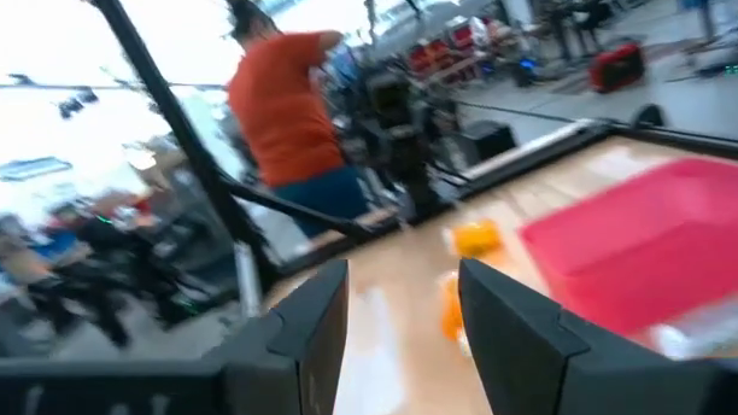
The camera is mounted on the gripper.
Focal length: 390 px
1. camera distance: point column 493, row 105 less than point column 164, row 162?
No
2. Distance of point column 287, row 126 from the lens?
About 110cm
3. Give the depth of point column 554, row 39 relative to the camera.
About 489cm
4. Give me the range from the camera to point column 41, row 169.
About 280cm
5. Tell me if point column 716, row 91 is beyond 200cm from the camera.
Yes
6. I want to know how far point column 50, row 64 is from the camera.
About 309cm
